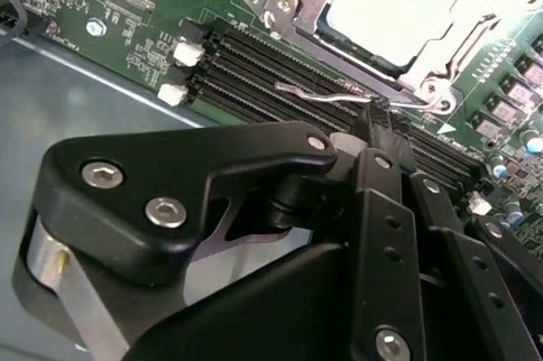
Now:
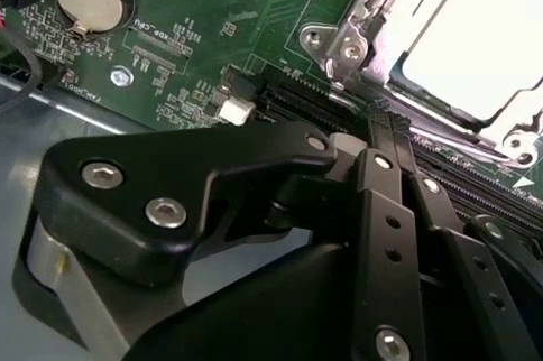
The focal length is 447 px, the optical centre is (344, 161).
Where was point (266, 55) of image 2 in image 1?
[216, 9]
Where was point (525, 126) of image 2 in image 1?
[440, 74]
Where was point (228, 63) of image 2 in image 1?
[184, 16]
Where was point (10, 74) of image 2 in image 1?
[2, 22]
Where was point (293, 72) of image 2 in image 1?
[239, 25]
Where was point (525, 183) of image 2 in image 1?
[448, 129]
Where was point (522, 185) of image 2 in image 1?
[445, 131]
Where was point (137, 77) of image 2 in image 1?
[109, 29]
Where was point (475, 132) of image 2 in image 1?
[395, 79]
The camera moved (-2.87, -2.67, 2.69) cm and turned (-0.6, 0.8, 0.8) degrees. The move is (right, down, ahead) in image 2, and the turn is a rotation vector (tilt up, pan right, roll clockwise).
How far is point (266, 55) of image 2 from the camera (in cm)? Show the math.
Match in image 1: (216, 9)
Lens distortion: small
Without the rotation = (216, 9) rotated by (0.6, -0.8, -0.8) degrees = (207, 5)
Parallax in x = 207 - 266 = -59 px
Pixels from centre = 207 - 344 = -137 px
Depth = (focal length * move right - pixels from centre * move ahead) / parallax = (447 * (-2.87) - (-137) * 2.69) / (-59) = (-1282.89 - (-368.53)) / (-59) = -914.36 / (-59) = 15.5 cm
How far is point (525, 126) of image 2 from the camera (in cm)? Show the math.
Match in image 1: (440, 74)
Lens distortion: small
Without the rotation = (440, 74) rotated by (0.6, -0.8, -0.8) degrees = (432, 68)
Parallax in x = 432 - 525 = -93 px
Pixels from centre = 432 - 344 = 88 px
Depth = (focal length * move right - pixels from centre * move ahead) / parallax = (447 * (-2.87) - 88 * 2.69) / (-93) = (-1282.89 - 236.72) / (-93) = -1519.61 / (-93) = 16.3 cm
